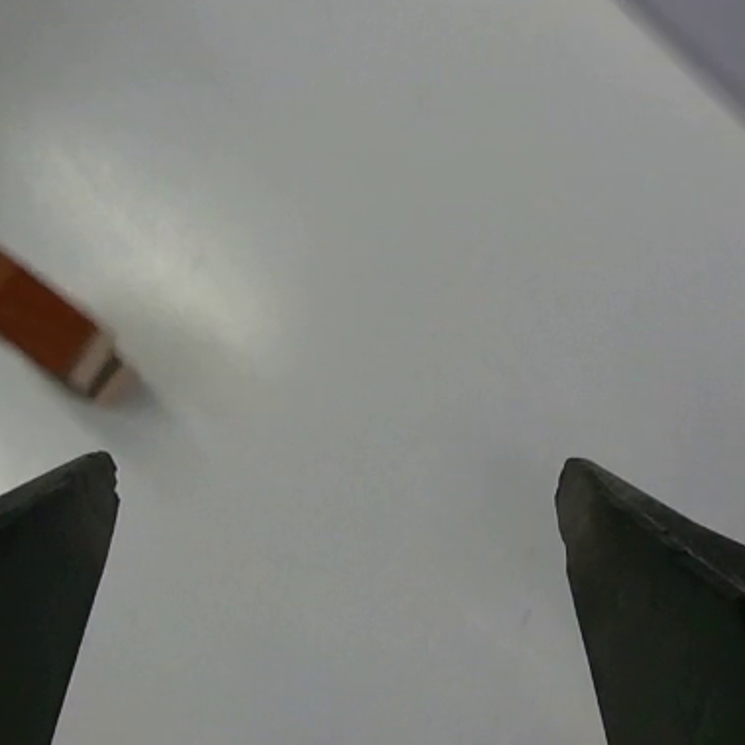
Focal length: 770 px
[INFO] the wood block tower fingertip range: 0.225 metres
